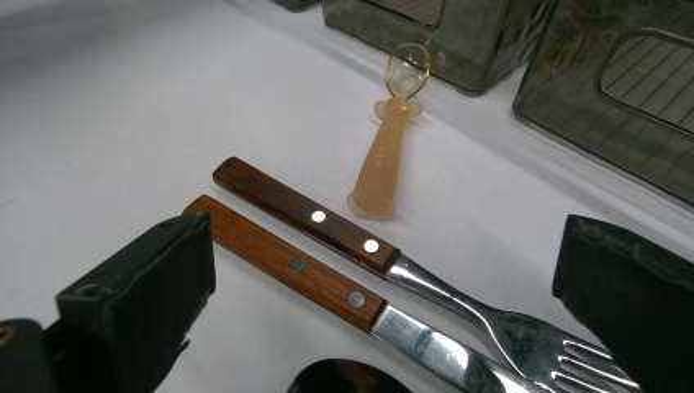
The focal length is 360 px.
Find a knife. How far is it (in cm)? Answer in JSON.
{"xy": [470, 372], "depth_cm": 11.5}
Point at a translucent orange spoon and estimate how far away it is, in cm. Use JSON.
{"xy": [369, 200], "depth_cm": 15.7}
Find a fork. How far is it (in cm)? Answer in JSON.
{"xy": [565, 364], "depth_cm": 11.8}
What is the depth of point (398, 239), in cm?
15.5
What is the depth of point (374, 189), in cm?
15.7
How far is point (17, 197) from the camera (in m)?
0.182
